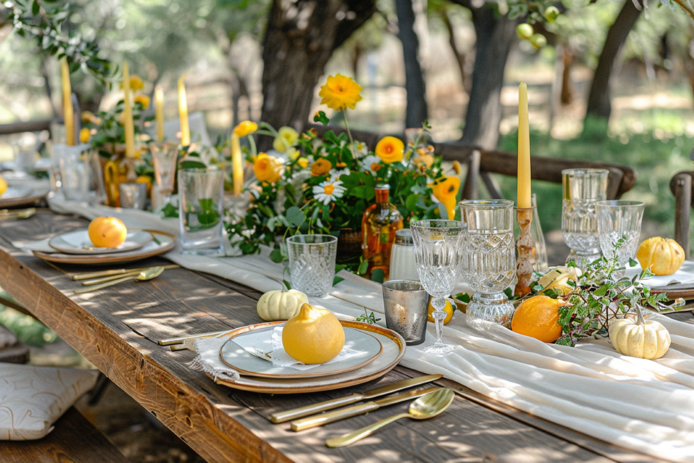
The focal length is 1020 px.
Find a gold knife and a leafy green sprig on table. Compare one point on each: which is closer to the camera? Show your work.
Gold knife: pixel (350, 399), depth ≈ 131.2 cm
Leafy green sprig on table: pixel (601, 298), depth ≈ 146.1 cm
Comparison: 131.2 < 146.1
Closer to the camera: gold knife
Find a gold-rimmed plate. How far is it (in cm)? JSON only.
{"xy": [330, 381], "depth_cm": 132.9}
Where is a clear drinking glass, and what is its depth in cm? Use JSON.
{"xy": [439, 265], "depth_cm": 146.7}
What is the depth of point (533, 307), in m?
1.507
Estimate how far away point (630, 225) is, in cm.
165.7
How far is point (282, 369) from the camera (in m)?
1.360
